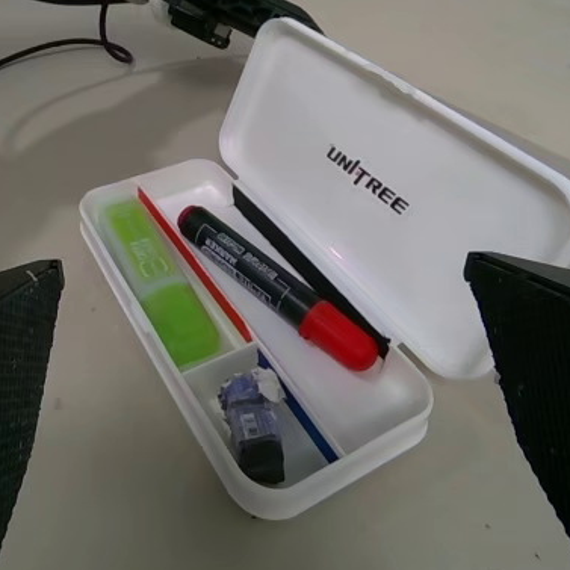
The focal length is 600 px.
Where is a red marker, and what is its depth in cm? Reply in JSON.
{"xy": [322, 325], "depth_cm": 25.2}
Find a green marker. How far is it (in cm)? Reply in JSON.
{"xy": [177, 315], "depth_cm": 26.6}
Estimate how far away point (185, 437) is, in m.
0.244
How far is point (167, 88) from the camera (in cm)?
46.3
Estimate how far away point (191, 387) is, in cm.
24.1
